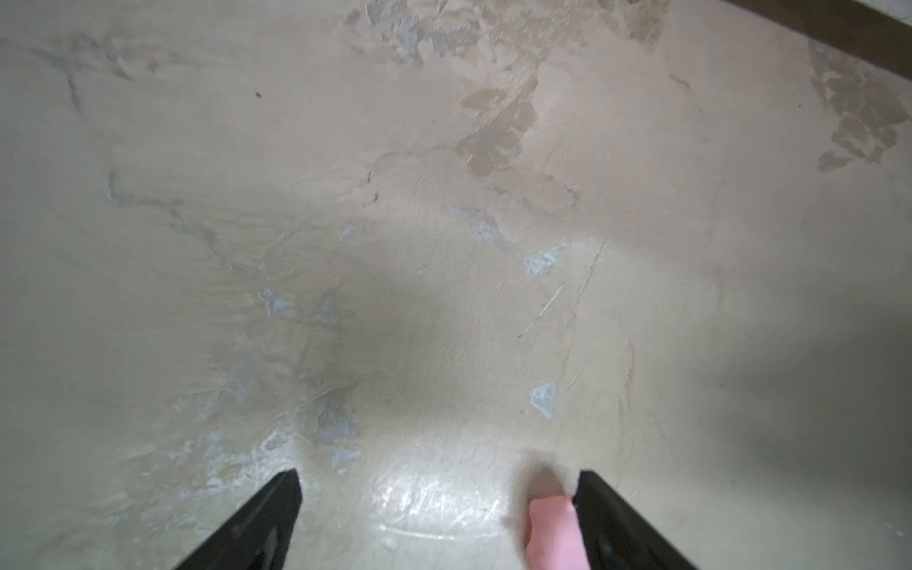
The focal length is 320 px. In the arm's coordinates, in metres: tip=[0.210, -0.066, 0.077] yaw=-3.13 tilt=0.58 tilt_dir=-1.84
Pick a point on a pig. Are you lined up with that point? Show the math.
Pig: at (550, 533)
Spot straight below the gripper: (410, 396)
Error right in the picture ~ 0.059 m
Error up in the picture ~ -0.053 m
Picture right, in the arm's axes = (cos(yaw), sin(yaw)) = (cos(-3.13), sin(-3.13)) = (-1.000, -0.012)
Picture up, in the arm's axes = (-sin(yaw), cos(yaw)) = (0.012, -1.000)
Move = error right * picture right + error up * picture up = 0.059 * (-1.000, -0.012) + (-0.053) * (0.012, -1.000) = (-0.060, 0.052) m
Goal = tip + move = (0.210, -0.066) + (-0.060, 0.052) = (0.150, -0.014) m
Length of the move = sqrt((-0.060)**2 + 0.052**2) = 0.079 m
Lined up (within 0.02 m)? 0.079 >= 0.02, so no
